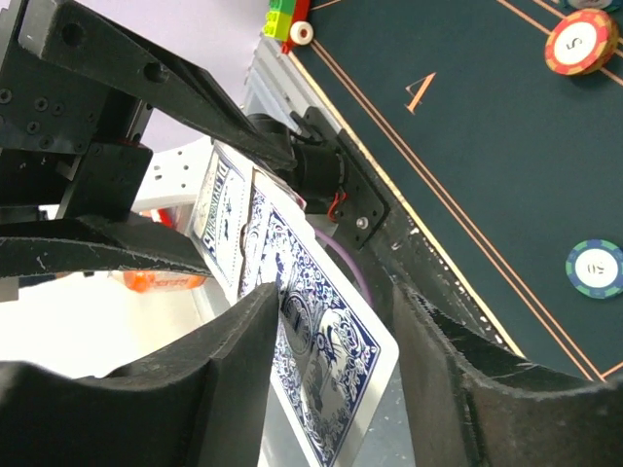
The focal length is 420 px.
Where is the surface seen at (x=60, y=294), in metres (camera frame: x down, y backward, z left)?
(0.278, -1.979, 1.140)

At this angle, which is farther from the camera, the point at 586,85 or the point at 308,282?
the point at 586,85

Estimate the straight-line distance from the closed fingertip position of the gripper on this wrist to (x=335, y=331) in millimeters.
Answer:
27

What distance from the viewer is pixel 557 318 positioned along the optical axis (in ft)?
1.01

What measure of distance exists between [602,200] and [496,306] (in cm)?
12.0

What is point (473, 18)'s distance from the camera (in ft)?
1.19

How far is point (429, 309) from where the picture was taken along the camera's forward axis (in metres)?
0.11

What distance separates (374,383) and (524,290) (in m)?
0.28

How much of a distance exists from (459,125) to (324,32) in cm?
25.7

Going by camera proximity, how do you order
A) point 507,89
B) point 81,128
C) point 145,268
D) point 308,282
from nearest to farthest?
point 308,282
point 81,128
point 145,268
point 507,89

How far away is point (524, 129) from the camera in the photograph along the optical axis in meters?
0.33

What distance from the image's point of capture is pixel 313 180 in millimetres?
472

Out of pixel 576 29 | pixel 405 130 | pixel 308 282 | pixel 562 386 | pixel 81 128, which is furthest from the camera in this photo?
pixel 405 130

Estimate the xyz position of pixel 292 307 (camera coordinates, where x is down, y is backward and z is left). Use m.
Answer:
(0.025, -0.142, 0.006)

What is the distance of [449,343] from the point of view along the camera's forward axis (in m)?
0.09

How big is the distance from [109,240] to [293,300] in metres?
0.11

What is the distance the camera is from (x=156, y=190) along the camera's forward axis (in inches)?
16.98

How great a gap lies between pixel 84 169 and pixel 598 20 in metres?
0.32

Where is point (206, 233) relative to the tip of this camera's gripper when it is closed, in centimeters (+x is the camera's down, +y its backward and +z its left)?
(-2.8, -7.4, 6.1)

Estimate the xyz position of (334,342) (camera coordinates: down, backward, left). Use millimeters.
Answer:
(31, -120, -7)

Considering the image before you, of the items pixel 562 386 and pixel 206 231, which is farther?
pixel 206 231

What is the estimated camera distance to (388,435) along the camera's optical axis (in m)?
0.46

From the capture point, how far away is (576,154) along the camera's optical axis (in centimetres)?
29.5

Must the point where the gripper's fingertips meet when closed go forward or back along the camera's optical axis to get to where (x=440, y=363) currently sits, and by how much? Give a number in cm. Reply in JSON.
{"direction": "back", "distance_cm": 6.6}

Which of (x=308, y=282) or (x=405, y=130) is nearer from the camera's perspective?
(x=308, y=282)

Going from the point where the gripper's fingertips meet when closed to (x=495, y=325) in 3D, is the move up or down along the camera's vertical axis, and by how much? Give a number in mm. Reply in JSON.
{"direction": "down", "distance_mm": 51}

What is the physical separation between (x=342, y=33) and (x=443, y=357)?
50.7 cm
